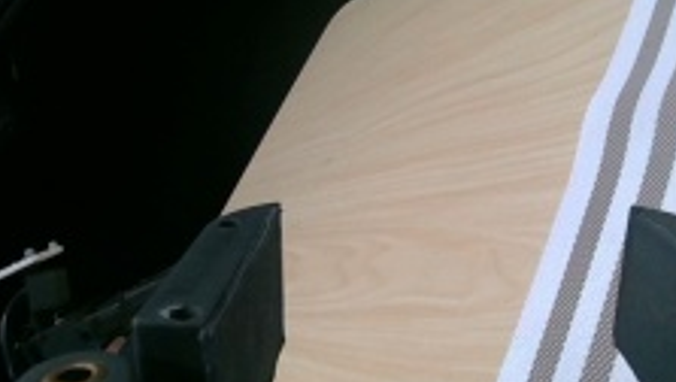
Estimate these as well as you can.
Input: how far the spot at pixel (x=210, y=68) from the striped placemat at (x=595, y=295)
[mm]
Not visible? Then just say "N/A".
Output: About 1207 millimeters
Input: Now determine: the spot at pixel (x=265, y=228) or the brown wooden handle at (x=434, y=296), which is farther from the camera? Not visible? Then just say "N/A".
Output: N/A
